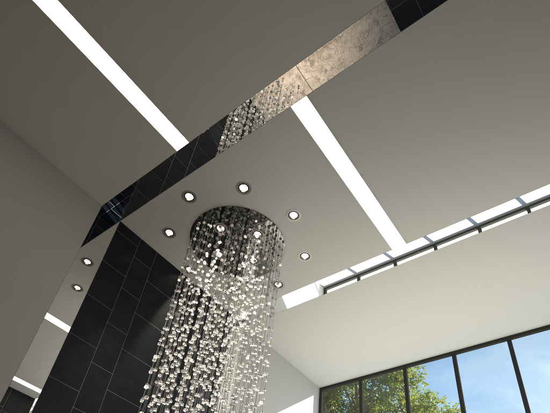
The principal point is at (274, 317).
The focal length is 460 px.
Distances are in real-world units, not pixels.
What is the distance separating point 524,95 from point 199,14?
3140 millimetres

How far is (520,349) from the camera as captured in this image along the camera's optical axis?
23.2 ft

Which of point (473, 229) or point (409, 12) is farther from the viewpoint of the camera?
point (473, 229)

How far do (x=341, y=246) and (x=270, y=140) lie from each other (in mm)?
1754

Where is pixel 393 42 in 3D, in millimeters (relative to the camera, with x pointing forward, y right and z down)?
(4183, 1075, -2487)

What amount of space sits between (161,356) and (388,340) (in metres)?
3.75

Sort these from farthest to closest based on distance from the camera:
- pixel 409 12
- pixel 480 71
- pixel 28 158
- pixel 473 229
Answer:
pixel 473 229, pixel 28 158, pixel 480 71, pixel 409 12

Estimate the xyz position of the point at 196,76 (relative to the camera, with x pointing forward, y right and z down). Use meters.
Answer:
(4.59, -0.78, -2.39)

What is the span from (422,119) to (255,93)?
172cm

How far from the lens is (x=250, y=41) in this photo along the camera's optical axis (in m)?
4.30

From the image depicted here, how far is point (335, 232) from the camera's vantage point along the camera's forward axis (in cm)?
599

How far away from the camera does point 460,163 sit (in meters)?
5.05

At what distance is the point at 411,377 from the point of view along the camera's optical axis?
26.2 ft

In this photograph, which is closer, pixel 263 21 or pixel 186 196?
pixel 263 21

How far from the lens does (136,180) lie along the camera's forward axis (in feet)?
18.5

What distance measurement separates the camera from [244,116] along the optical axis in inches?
192

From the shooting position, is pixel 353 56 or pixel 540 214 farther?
pixel 540 214

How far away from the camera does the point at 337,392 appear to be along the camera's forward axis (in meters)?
8.80

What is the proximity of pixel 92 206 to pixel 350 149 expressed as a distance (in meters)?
3.28

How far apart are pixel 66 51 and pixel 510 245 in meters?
5.47

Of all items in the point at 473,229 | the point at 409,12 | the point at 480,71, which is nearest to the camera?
the point at 409,12

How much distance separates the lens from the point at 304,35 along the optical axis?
421 cm

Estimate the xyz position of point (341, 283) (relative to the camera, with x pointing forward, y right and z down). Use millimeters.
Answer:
(6724, 971, -496)
